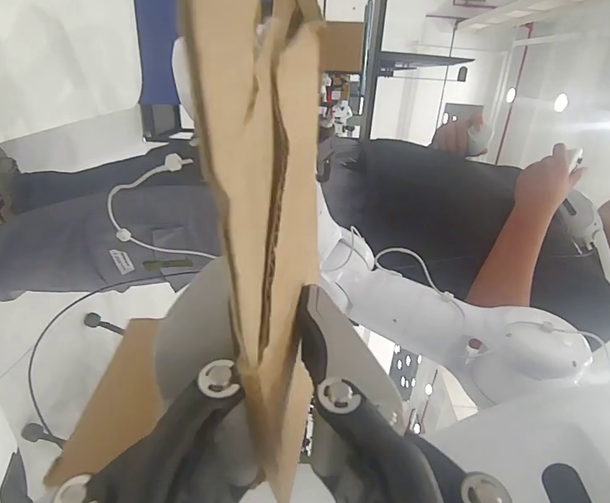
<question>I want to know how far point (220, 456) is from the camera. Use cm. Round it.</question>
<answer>Approximately 8 cm.</answer>
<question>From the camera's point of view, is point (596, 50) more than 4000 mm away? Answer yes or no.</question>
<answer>Yes.</answer>
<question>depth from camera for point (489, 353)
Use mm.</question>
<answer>Approximately 495 mm.</answer>
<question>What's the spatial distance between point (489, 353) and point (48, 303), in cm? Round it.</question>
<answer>Approximately 144 cm.</answer>
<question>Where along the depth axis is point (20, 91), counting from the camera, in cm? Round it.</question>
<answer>Approximately 36 cm.</answer>
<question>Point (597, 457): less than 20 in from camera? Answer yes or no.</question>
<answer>Yes.</answer>
